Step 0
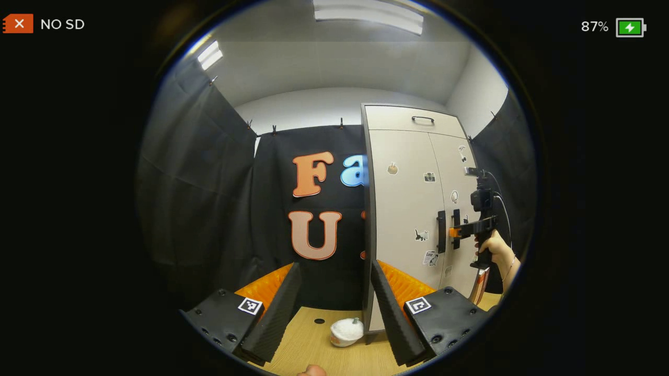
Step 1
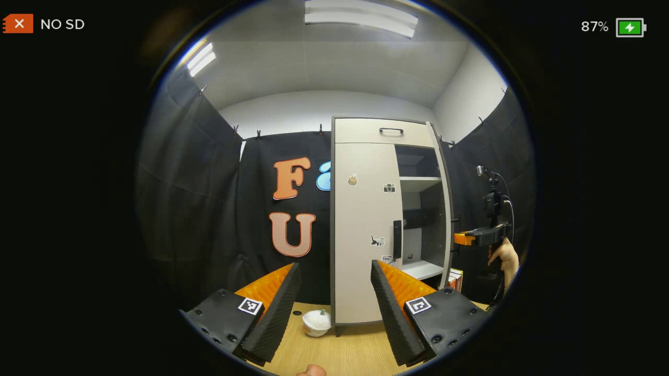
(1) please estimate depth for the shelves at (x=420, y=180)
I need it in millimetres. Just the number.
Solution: 617
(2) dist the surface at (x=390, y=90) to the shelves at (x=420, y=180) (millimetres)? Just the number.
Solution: 2608
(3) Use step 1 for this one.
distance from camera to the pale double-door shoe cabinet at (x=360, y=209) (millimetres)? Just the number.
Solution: 581
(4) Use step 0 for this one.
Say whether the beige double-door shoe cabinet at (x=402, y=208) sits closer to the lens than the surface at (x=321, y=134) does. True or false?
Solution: True.
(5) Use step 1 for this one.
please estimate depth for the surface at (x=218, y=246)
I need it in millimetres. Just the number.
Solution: 996
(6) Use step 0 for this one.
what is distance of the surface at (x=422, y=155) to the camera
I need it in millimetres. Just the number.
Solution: 522
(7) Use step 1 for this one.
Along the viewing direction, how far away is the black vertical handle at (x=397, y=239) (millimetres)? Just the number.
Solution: 530
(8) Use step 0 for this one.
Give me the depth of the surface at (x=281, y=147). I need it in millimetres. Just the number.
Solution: 1278
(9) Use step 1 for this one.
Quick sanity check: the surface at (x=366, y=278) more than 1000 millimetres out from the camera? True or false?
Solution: False.
